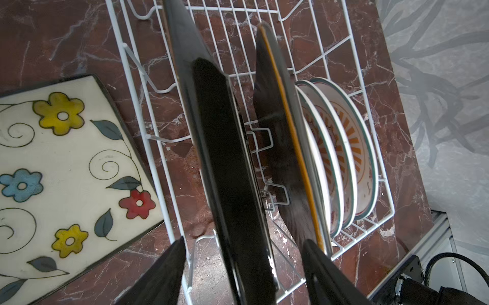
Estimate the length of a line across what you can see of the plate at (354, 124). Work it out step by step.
True size ≈ 14.0 cm
Edges: (332, 82), (372, 208)
Size in the image = √((372 − 332)² + (208 − 82)²) = 132 px
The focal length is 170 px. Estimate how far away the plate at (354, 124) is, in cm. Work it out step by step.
Depth = focal length × true size / size in the image = 170 × 14.0 / 132 = 18.0 cm
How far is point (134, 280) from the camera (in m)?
0.242
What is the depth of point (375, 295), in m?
0.411
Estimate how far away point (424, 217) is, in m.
0.522
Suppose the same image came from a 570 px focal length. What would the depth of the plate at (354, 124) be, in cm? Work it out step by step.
Depth = focal length × true size / size in the image = 570 × 14.0 / 132 = 60.5 cm
